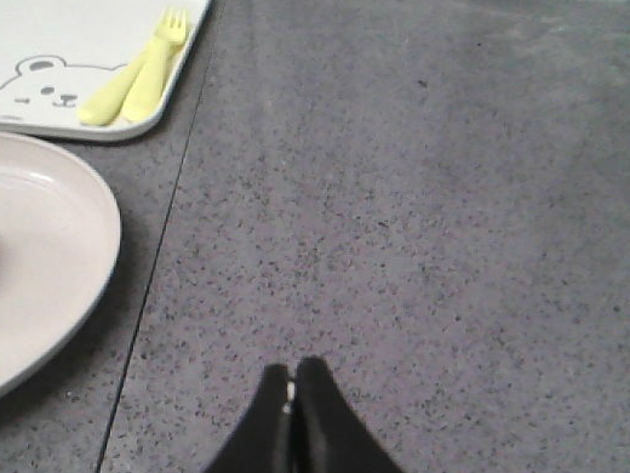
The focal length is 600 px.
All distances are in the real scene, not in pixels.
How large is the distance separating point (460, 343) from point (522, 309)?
1.69 inches

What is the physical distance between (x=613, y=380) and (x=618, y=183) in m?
0.164

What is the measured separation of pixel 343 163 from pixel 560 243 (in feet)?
0.456

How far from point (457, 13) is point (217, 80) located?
267 millimetres

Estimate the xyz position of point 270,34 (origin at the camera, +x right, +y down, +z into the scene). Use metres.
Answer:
(-0.039, -0.176, 0.523)

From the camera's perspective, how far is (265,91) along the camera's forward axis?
0.452 meters

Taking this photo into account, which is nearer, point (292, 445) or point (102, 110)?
point (292, 445)

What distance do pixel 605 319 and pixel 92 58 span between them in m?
0.393

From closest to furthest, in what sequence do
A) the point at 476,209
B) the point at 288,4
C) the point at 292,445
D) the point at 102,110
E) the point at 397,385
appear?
the point at 292,445 < the point at 397,385 < the point at 476,209 < the point at 102,110 < the point at 288,4

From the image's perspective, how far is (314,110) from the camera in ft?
1.435

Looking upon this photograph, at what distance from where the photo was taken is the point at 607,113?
1.525 ft

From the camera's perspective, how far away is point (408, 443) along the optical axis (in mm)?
250

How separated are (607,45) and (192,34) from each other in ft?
1.217

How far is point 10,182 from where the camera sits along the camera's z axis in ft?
1.107

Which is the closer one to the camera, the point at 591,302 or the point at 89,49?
the point at 591,302

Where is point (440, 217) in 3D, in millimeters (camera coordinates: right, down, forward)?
(75, -11, 360)

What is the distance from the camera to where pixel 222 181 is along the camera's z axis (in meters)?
0.368

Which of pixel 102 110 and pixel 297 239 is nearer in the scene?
pixel 297 239

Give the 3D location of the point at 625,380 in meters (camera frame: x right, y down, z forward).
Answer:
(0.143, 0.066, 0.284)

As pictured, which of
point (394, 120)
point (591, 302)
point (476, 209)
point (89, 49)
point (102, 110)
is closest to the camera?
point (591, 302)

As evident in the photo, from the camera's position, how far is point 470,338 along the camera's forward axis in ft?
0.963

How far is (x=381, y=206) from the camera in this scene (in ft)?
1.190

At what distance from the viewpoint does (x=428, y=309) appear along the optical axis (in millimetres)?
305
